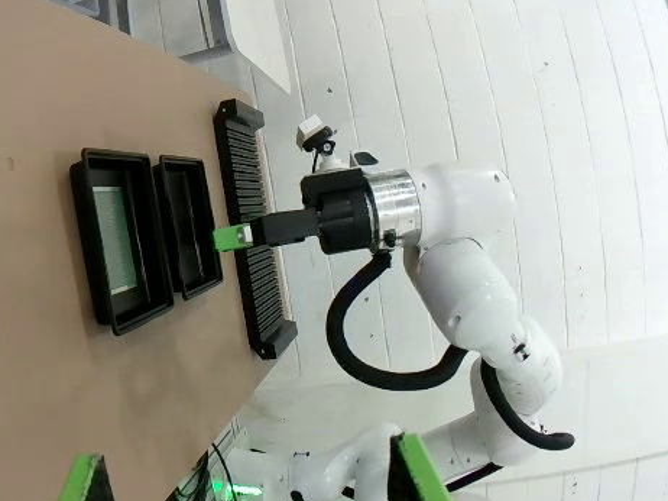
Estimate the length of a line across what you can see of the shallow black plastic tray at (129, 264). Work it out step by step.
Actual span ≈ 19.1 cm
Opposite edges: (106, 151), (137, 327)
Span in the image = √((137 − 106)² + (327 − 151)²) = 179 px
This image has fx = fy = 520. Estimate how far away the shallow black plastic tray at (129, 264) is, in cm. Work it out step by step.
Distance = focal length × actual span ÷ span in the image = 520 × 19.1 ÷ 179 = 55.5 cm
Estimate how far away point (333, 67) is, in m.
1.990
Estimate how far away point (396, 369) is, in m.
2.110
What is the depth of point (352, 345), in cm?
214.6
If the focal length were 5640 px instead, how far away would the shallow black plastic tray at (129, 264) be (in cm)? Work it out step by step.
Distance = focal length × actual span ÷ span in the image = 5640 × 19.1 ÷ 179 = 601.8 cm
